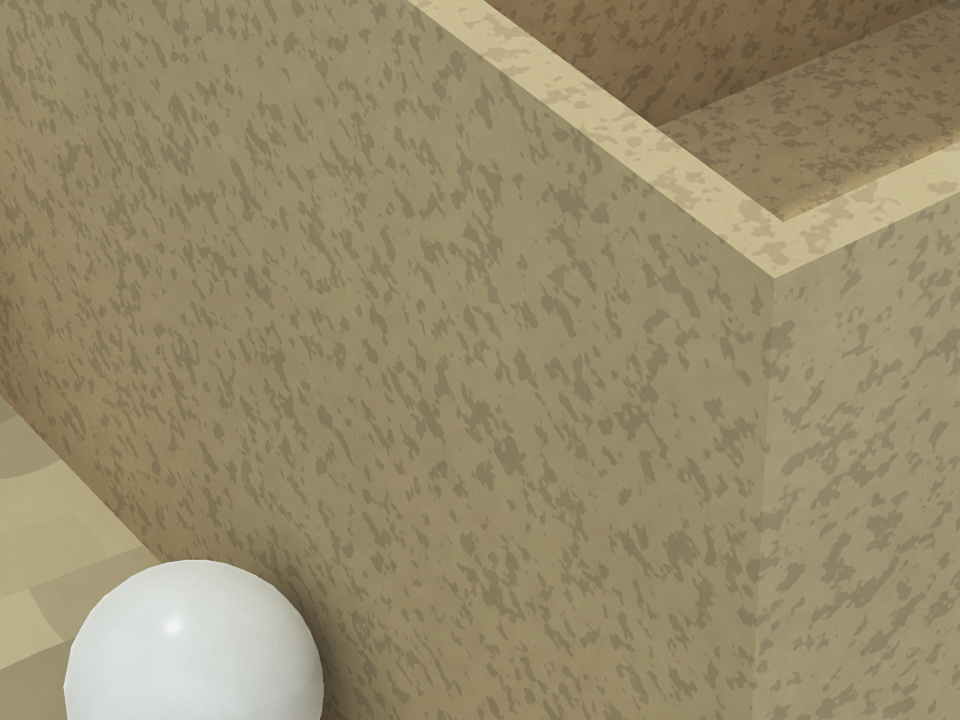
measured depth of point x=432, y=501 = 64.6 centimeters
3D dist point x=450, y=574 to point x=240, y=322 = 7.9 centimeters
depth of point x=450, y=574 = 65.2 centimeters
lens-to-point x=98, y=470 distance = 79.9 centimeters
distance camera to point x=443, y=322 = 61.2 centimeters
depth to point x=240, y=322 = 69.2 centimeters
